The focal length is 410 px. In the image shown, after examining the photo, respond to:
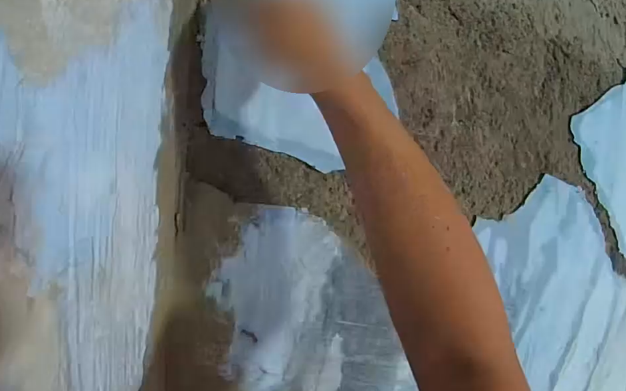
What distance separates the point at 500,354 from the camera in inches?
9.26

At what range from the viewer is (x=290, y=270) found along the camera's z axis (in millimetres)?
497

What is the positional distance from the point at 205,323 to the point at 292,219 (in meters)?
0.179

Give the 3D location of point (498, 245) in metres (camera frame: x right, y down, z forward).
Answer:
(0.245, 0.050, 0.495)

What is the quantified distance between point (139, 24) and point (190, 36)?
0.128 m

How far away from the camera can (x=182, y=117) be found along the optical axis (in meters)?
0.463

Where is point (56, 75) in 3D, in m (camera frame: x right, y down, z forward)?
(-0.148, -0.083, 0.207)

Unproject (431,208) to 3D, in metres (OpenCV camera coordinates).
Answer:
(0.081, 0.006, 0.270)

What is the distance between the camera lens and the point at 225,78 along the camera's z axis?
45.7cm

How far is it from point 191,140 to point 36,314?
0.973ft

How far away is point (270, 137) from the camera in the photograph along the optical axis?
1.559ft

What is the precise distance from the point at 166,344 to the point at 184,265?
12.2cm

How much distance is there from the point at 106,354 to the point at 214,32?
37.3 cm

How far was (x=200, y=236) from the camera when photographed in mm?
487

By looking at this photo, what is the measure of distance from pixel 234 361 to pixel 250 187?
237 millimetres

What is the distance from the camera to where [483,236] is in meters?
0.493

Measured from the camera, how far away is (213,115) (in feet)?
1.520

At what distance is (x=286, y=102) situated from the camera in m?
0.463
